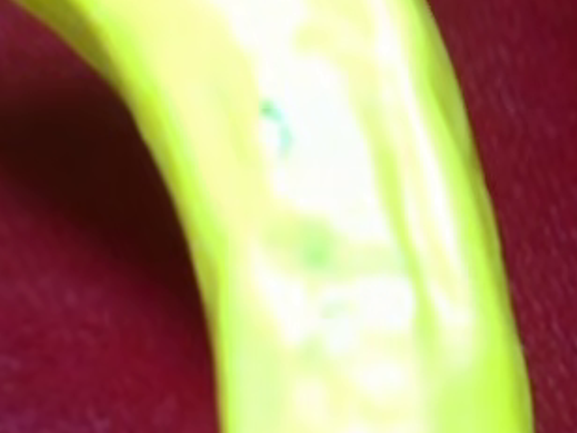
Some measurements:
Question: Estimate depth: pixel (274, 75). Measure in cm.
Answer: 9.6 cm

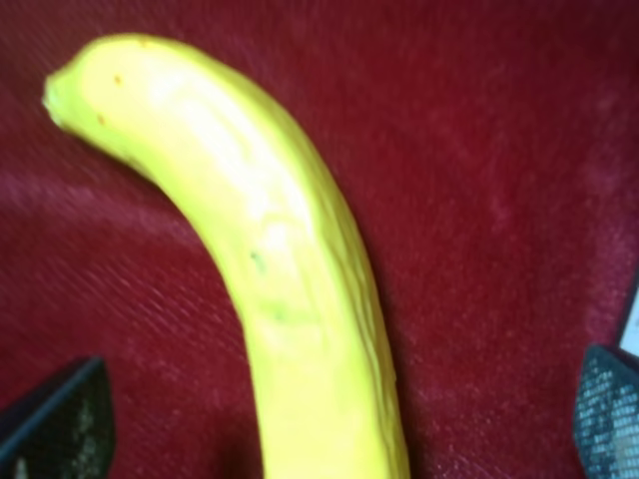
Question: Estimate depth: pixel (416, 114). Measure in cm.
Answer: 16.5 cm

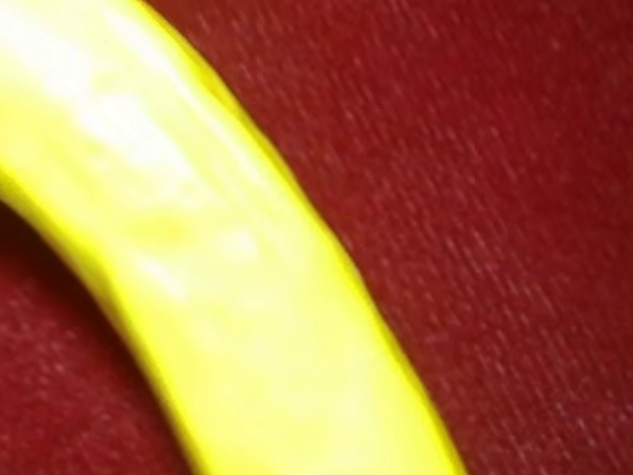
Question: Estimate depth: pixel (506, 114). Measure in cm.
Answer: 17.0 cm

